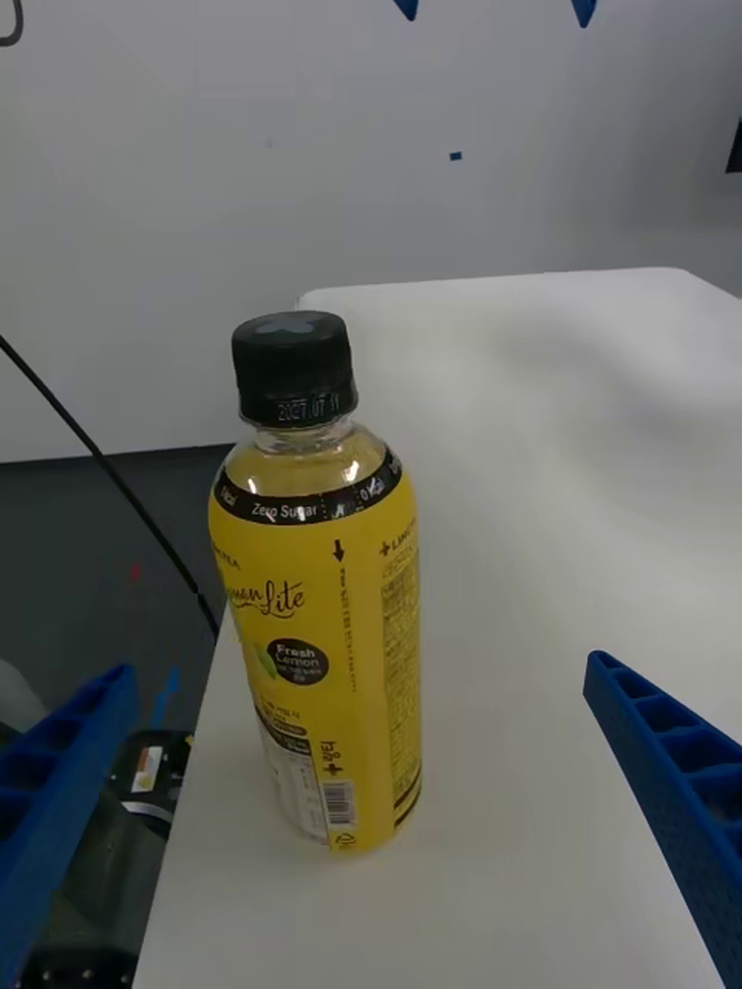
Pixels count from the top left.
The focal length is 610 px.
- Can you estimate how wide the bottle at 317,611 actually is? Answer in cm. Format: JSON
- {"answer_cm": 5.7}
- Say the depth of the bottle at 317,611. Answer in cm. Format: JSON
- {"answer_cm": 16.5}
